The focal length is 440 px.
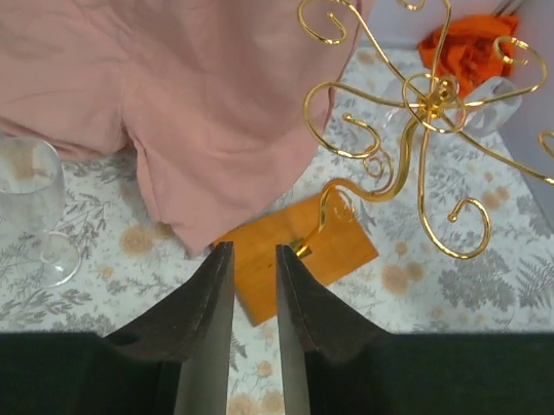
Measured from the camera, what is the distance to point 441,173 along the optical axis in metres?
0.79

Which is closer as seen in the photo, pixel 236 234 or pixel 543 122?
pixel 236 234

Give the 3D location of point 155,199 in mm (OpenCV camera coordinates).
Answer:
(-142, -9, 511)

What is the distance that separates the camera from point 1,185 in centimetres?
34.2

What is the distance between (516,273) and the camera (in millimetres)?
738

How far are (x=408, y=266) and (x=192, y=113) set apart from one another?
38.6 centimetres

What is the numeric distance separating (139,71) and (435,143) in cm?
54.8

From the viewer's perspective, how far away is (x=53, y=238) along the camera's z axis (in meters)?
0.51

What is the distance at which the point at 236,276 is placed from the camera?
0.55m

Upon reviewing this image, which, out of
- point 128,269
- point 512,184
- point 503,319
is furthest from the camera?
point 512,184

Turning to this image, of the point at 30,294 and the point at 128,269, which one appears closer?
the point at 30,294

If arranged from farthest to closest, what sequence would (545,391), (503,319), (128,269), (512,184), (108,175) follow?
(512,184) → (503,319) → (108,175) → (128,269) → (545,391)

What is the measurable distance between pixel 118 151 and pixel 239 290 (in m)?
0.25

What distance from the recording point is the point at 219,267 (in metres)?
0.12

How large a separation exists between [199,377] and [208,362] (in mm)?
10

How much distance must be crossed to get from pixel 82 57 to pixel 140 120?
94 millimetres

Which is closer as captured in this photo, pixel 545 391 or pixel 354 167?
pixel 545 391

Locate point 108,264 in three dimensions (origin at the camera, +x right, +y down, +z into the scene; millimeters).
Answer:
(-202, 68, 523)

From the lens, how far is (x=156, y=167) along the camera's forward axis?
504 mm

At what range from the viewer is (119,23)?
1.565 ft

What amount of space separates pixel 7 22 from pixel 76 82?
88 mm

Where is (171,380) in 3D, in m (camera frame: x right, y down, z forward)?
(-0.013, 0.022, 0.056)

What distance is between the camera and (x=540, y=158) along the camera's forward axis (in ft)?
2.97
